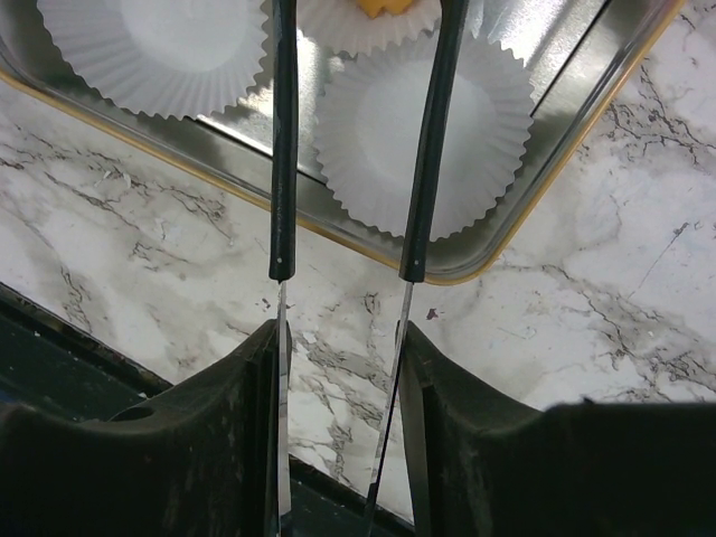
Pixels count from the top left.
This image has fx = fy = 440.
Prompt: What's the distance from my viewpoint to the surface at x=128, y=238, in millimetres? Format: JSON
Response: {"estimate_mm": 219}

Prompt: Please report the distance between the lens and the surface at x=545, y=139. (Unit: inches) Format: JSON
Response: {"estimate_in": 5.7}

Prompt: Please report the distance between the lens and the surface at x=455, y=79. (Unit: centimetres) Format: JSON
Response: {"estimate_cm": 16.6}

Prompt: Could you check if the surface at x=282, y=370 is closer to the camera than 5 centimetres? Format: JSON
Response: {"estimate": false}

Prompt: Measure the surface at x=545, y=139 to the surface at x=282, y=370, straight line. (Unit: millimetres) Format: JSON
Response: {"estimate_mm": 113}

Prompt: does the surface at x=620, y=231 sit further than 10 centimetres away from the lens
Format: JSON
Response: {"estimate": true}

